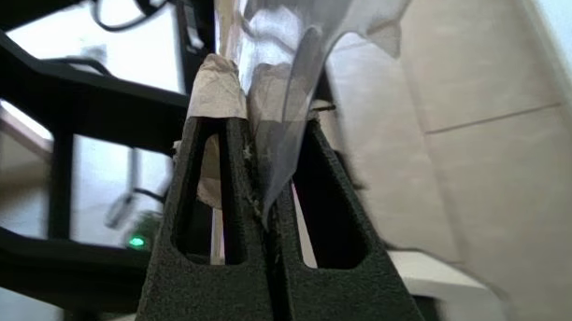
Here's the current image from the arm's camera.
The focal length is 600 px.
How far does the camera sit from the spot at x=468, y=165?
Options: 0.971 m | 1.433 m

1.433 m

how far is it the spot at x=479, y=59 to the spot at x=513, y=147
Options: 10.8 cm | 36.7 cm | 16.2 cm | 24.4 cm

24.4 cm

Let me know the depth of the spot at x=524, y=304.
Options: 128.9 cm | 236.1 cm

128.9 cm

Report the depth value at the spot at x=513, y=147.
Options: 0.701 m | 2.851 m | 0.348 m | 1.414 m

1.414 m

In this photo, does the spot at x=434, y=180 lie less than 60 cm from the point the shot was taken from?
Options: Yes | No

No

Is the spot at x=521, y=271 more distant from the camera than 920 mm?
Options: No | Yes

Yes

